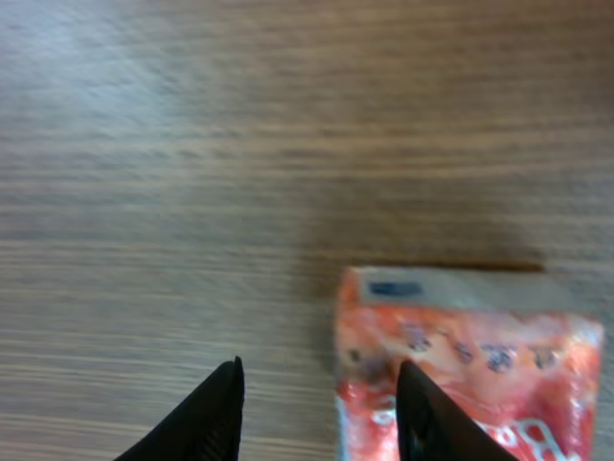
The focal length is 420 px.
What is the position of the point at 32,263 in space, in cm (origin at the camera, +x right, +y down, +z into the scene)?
(-8.4, 1.0, 12.9)

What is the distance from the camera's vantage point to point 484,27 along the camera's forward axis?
0.089 metres

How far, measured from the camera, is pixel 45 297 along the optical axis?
13.2cm

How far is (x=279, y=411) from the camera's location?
5.04 inches

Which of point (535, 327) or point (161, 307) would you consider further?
point (161, 307)

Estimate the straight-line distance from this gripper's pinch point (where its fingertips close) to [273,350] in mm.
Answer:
30

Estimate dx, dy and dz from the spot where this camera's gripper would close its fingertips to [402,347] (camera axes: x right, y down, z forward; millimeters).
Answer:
(18, -9, -6)

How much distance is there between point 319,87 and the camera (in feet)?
0.325

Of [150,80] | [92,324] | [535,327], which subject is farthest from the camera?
[92,324]

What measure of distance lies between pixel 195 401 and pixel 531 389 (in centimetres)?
6.8

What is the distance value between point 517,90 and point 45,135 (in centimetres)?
12.2

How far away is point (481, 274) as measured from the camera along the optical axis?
0.103 m

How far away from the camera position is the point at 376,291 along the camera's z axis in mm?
98

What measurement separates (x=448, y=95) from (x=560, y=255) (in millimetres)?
48

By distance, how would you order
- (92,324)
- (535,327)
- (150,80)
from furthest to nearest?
(92,324), (150,80), (535,327)

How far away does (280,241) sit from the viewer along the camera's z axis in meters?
0.112

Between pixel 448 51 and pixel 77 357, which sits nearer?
pixel 448 51

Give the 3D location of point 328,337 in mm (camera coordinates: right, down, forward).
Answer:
(6, 30, 118)

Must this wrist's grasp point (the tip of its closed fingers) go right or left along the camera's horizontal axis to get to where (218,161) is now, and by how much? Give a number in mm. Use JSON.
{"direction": "left", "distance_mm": 26}

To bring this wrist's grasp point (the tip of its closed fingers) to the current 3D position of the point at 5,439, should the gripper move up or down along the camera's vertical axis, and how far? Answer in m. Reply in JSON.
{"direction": "down", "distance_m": 0.042}

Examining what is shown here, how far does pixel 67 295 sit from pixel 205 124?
0.233 ft

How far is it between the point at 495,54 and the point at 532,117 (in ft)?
0.054

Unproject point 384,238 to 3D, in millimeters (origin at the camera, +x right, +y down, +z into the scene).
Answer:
(20, 2, 107)

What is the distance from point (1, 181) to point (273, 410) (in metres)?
0.105

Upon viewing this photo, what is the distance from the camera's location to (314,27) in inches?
3.76

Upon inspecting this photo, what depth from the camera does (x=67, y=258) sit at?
4.95 inches
